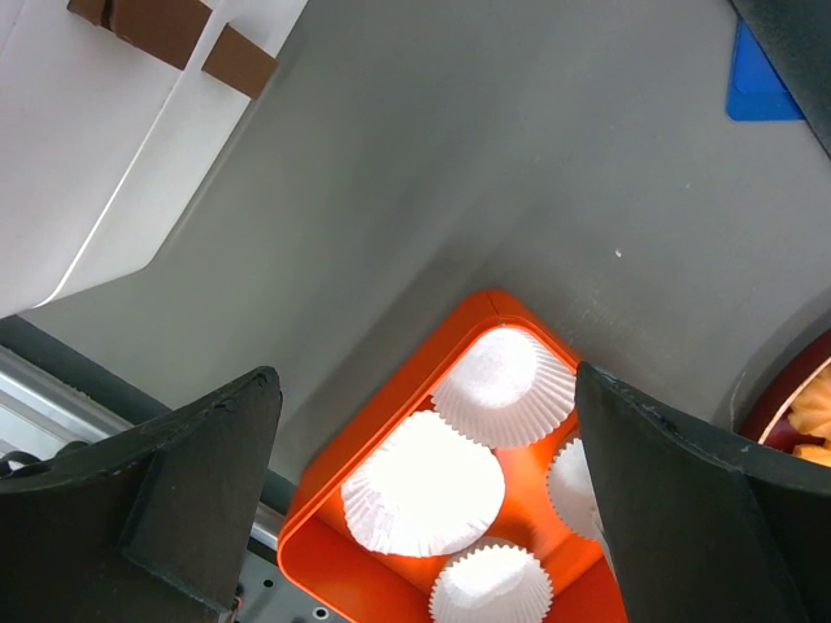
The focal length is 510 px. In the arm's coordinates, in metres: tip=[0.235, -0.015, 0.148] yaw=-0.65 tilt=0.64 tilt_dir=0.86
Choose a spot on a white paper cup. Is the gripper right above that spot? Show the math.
White paper cup: at (425, 496)
Where the gripper would land: (417, 289)
Error right in the image ≈ 0.004 m
Error up in the image ≈ -0.125 m
Image right, in the arm's axes = (cos(yaw), sin(yaw)) = (cos(-0.65), sin(-0.65)) = (0.796, -0.605)
Image up, in the arm's axes = (-sin(yaw), cos(yaw)) = (0.605, 0.796)
Move = error right × image right + error up × image up = 0.004 × (0.796, -0.605) + (-0.125) × (0.605, 0.796) = (-0.072, -0.102) m
Goal = tip + move = (0.235, -0.015) + (-0.072, -0.102) = (0.163, -0.117) m
Distance to move = √((-0.072)² + (-0.102)²) = 0.125 m
Lined up (within 0.02 m)? 0.125 ≥ 0.02, so no
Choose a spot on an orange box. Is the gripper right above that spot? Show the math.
Orange box: at (370, 587)
Where the gripper would land: (417, 289)
Error right in the image ≈ -0.029 m
Error up in the image ≈ -0.177 m
Image right, in the arm's axes = (cos(yaw), sin(yaw)) = (cos(-0.65), sin(-0.65)) = (0.796, -0.605)
Image up, in the arm's axes = (-sin(yaw), cos(yaw)) = (0.605, 0.796)
Move = error right × image right + error up × image up = -0.029 × (0.796, -0.605) + (-0.177) × (0.605, 0.796) = (-0.130, -0.123) m
Goal = tip + move = (0.235, -0.015) + (-0.130, -0.123) = (0.105, -0.138) m
Distance to move = √((-0.130)² + (-0.123)²) = 0.179 m
Lined up (within 0.02 m)? 0.179 ≥ 0.02, so no
